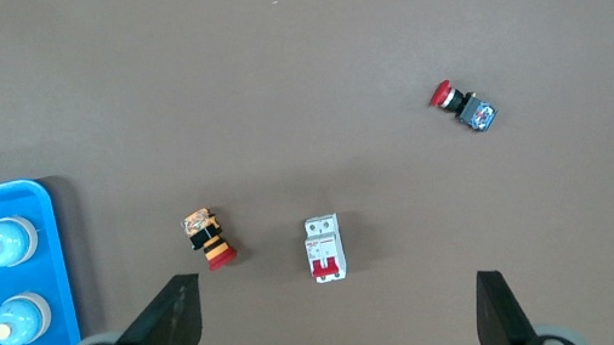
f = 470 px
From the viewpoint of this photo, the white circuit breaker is 568 millimetres away.
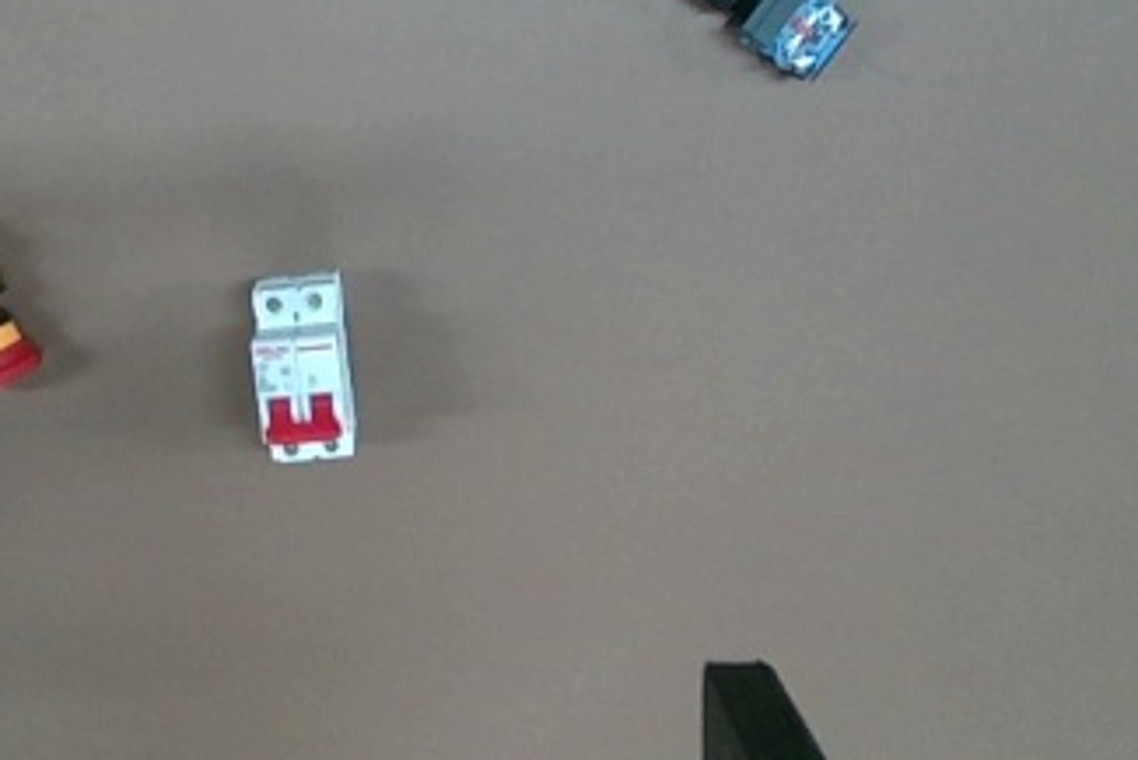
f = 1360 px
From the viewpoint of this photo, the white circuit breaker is 564 millimetres away.
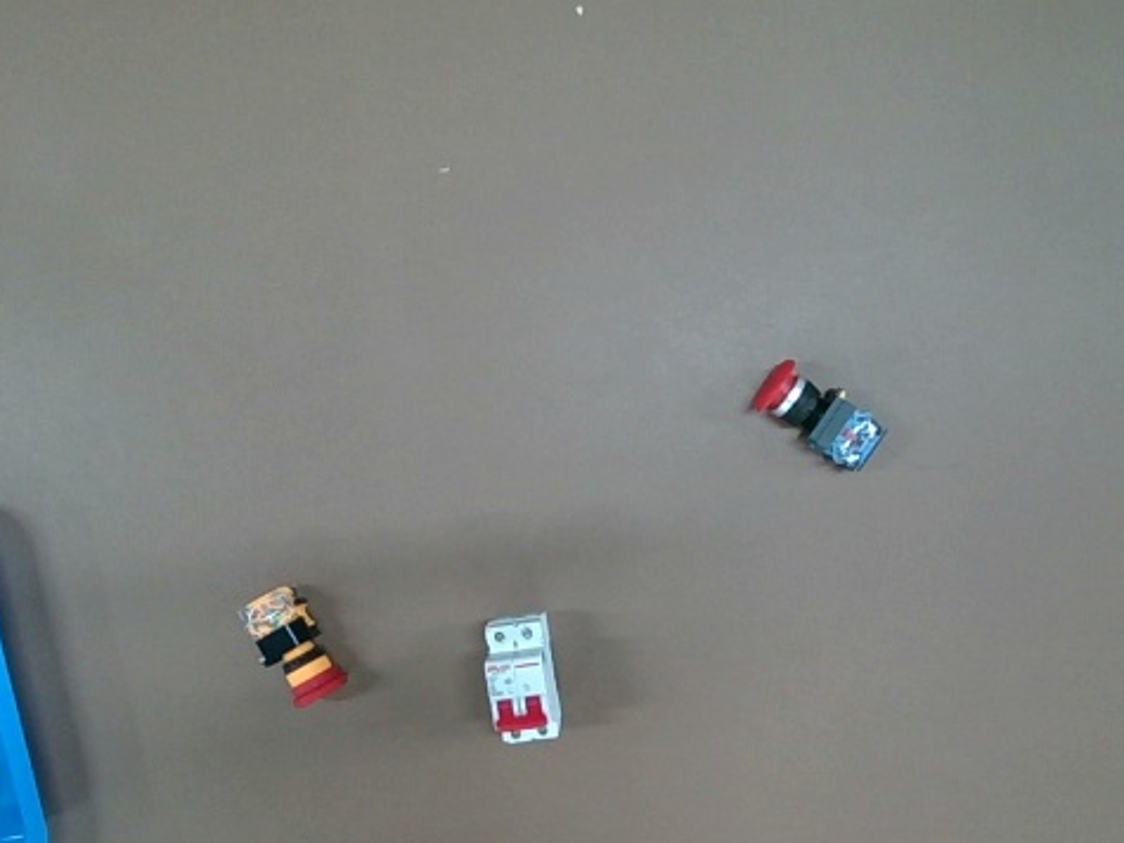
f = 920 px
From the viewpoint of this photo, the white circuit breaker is 564 millimetres away.
